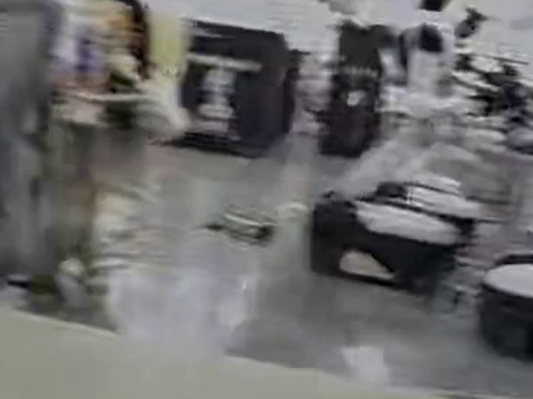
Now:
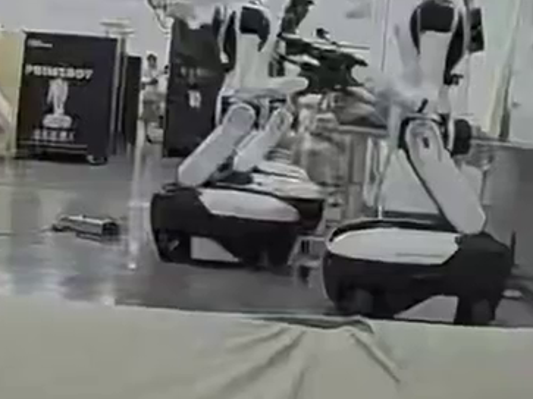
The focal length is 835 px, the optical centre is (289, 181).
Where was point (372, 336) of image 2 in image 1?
out of view
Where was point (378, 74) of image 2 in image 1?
out of view
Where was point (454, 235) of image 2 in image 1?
out of view
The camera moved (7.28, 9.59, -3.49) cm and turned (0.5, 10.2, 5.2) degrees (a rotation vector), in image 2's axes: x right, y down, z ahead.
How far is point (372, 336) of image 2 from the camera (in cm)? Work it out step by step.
Match in image 1: out of view, so can't triangulate
Estimated depth ~ 106.5 cm
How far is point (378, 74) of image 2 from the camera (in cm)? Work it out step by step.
Match in image 1: out of view, so can't triangulate
Estimated depth ~ 305.4 cm
